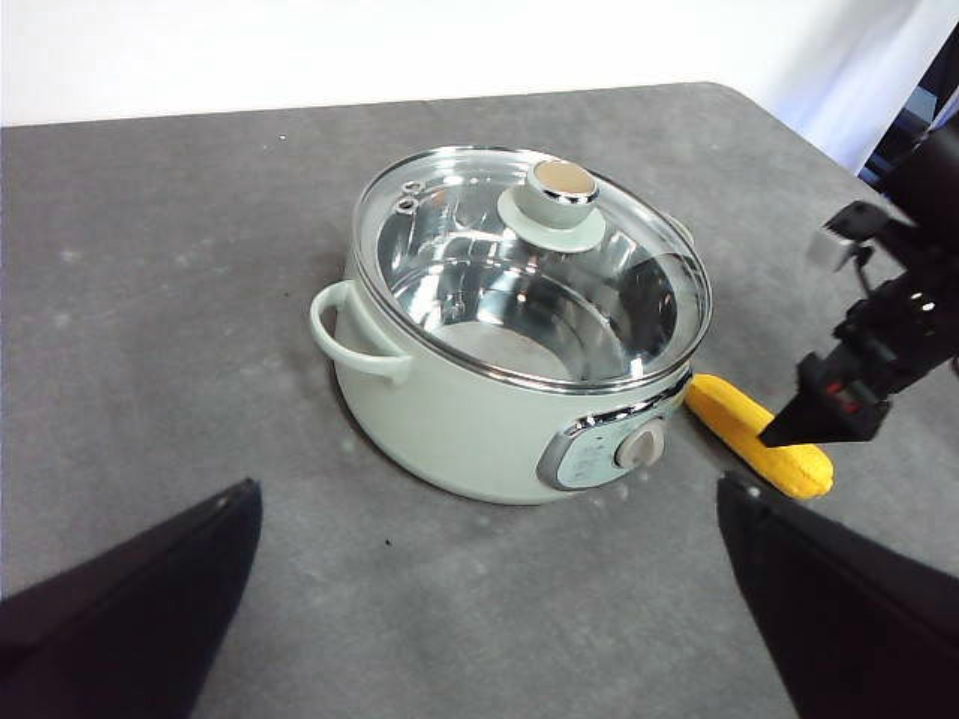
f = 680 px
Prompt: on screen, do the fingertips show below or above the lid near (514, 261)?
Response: Below.

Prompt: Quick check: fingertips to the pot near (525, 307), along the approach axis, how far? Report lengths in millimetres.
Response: 431 millimetres.

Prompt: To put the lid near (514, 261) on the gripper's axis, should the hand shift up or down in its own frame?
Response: Down.

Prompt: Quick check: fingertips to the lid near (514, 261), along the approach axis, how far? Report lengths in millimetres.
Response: 411 millimetres.

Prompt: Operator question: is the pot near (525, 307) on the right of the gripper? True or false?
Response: True.

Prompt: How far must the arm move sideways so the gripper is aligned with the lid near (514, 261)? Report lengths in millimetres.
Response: Right 19 millimetres.

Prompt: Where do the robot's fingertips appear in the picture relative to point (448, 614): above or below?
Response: Above.

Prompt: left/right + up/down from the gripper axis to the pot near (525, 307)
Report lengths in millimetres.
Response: Right 29 millimetres / down 85 millimetres.

